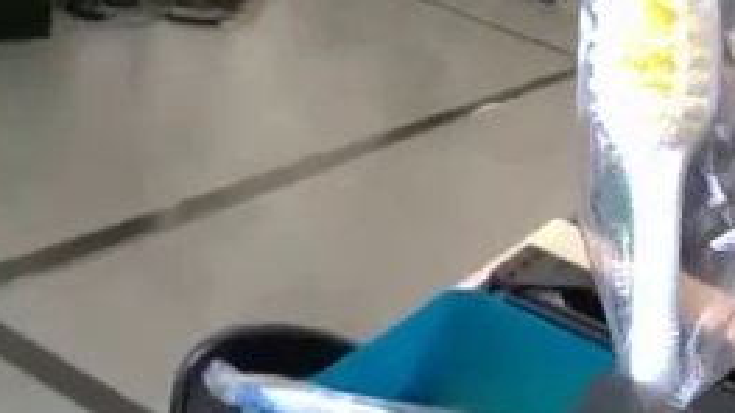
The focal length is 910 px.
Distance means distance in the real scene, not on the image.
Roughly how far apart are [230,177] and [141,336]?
834 millimetres

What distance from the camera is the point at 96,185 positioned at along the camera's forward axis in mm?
2535

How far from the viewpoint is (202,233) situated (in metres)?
2.41

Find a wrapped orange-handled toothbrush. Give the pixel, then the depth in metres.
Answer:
(649, 191), 0.096 metres

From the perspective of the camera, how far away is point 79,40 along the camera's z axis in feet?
11.44

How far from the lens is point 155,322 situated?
79.68 inches

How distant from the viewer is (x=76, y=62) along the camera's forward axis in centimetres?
328.7

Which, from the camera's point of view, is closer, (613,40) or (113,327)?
(613,40)

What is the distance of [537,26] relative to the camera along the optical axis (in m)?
5.17

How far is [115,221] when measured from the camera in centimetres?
238.4

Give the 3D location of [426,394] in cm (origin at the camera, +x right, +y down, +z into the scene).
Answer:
(2.9, 9.1, 43.8)

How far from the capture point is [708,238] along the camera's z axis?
97 mm

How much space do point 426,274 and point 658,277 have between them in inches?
91.33

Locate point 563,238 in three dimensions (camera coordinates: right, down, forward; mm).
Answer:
(146, 23, 664)

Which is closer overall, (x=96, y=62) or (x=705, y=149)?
(x=705, y=149)

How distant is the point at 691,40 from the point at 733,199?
0.73 inches

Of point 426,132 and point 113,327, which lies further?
point 426,132
